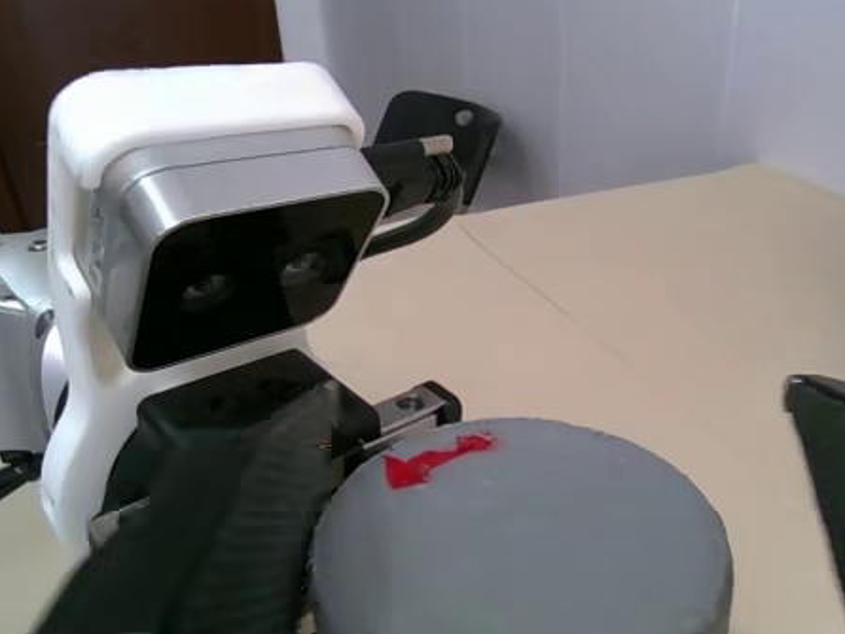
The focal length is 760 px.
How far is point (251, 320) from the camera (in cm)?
13.8
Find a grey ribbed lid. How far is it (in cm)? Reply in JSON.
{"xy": [523, 606], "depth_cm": 8.0}
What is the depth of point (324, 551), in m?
0.089
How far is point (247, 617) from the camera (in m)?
0.069
